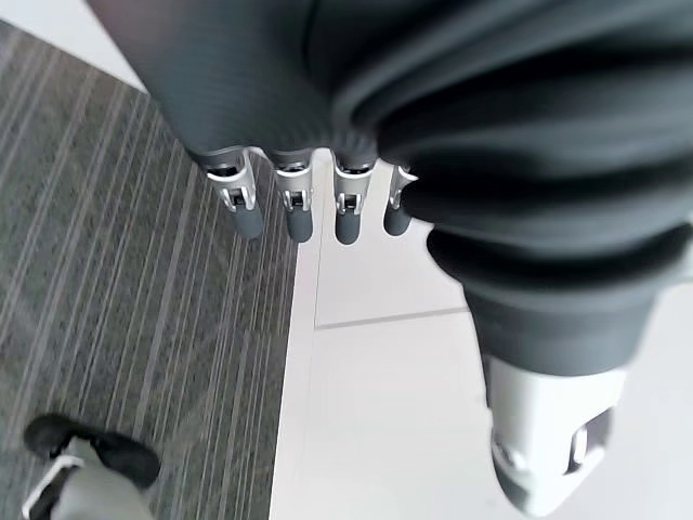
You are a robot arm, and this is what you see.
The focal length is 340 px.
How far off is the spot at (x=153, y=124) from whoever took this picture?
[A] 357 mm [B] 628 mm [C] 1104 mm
B
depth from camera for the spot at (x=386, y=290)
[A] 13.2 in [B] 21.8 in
B
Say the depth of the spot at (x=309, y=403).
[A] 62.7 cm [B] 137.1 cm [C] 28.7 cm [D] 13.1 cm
A
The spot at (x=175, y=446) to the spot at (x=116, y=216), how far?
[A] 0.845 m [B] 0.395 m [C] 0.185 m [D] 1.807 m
B
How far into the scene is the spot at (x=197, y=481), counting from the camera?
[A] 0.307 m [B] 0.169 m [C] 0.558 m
C
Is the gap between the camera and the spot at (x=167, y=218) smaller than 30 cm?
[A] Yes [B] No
B
